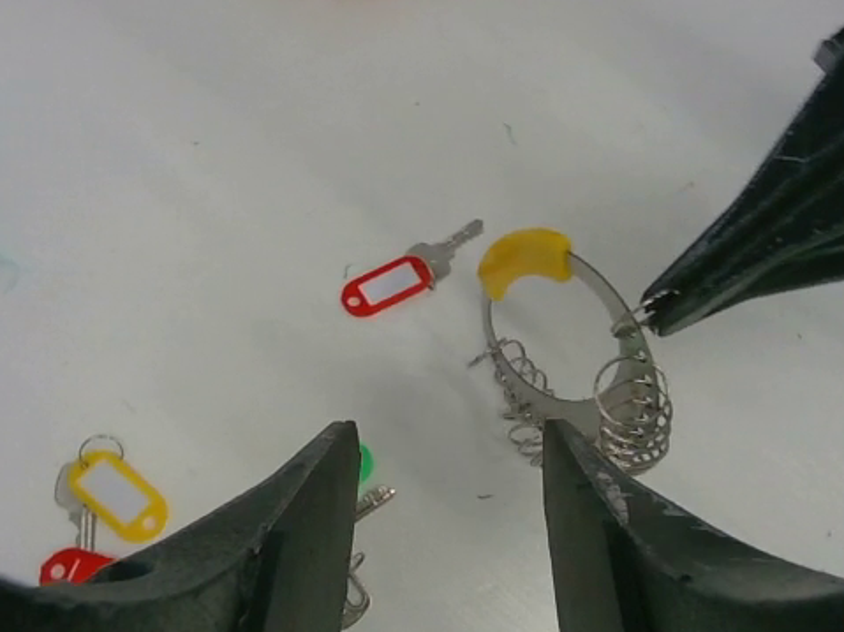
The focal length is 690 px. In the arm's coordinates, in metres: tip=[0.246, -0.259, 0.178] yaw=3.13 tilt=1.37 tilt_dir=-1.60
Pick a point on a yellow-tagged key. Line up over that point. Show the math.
Yellow-tagged key: pixel (108, 486)
Spot straight below the gripper: (421, 573)
Error right in the image ≈ -0.135 m
Error up in the image ≈ 0.032 m
Image right, in the arm's axes = (cos(yaw), sin(yaw)) = (cos(3.13), sin(3.13)) = (-1.000, 0.012)
Image up, in the arm's axes = (-sin(yaw), cos(yaw)) = (-0.012, -1.000)
Move = error right × image right + error up × image up = -0.135 × (-1.000, 0.012) + 0.032 × (-0.012, -1.000) = (0.135, -0.034) m
Target = tip + move = (0.246, -0.259) + (0.135, -0.034) = (0.381, -0.293) m
Length of the move = √(0.135² + (-0.034)²) = 0.139 m
Lined up before moving (within 0.02 m)? 0.139 ≥ 0.02, so no
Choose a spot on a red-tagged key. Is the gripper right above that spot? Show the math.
Red-tagged key: pixel (399, 280)
Spot straight below the gripper: (421, 573)
Error right in the image ≈ -0.015 m
Error up in the image ≈ 0.144 m
Image right, in the arm's axes = (cos(yaw), sin(yaw)) = (cos(3.13), sin(3.13)) = (-1.000, 0.012)
Image up, in the arm's axes = (-sin(yaw), cos(yaw)) = (-0.012, -1.000)
Move = error right × image right + error up × image up = -0.015 × (-1.000, 0.012) + 0.144 × (-0.012, -1.000) = (0.013, -0.144) m
Target = tip + move = (0.246, -0.259) + (0.013, -0.144) = (0.259, -0.403) m
Length of the move = √(0.013² + (-0.144)²) = 0.145 m
Lined up (within 0.02 m)? 0.145 ≥ 0.02, so no
